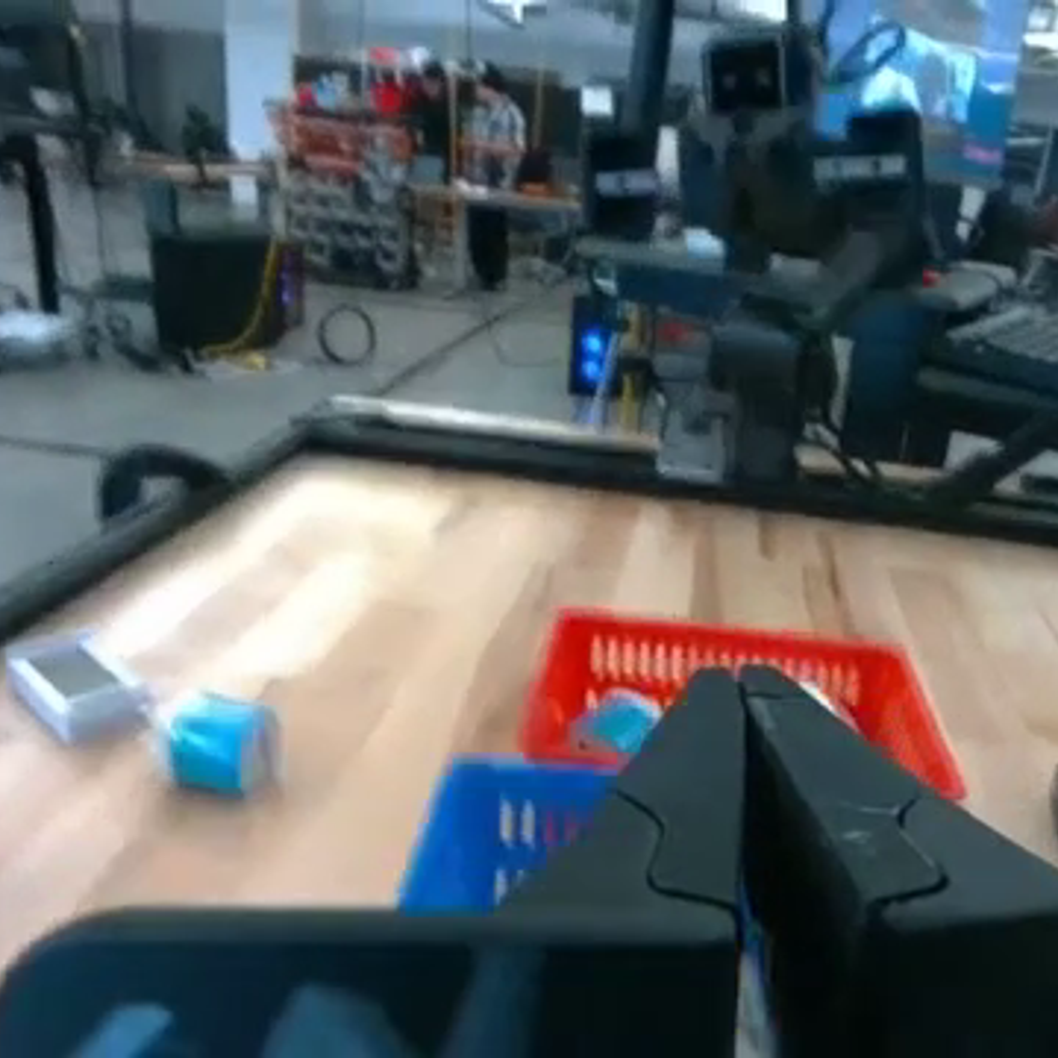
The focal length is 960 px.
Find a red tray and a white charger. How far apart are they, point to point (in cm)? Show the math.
Red tray: pixel (645, 656), depth: about 41.3 cm
White charger: pixel (83, 692), depth: about 39.2 cm
Offset in the image plane: about 23.3 cm
Depth offset = 41.3 - 39.2 = 2.1 cm
Distance = sqrt(offset in the image plane^2 + depth offset^2) = sqrt(23.3^2 + 2.1^2) = 23.4 cm
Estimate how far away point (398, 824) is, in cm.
35.9
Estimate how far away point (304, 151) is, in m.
4.631
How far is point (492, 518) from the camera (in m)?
0.665
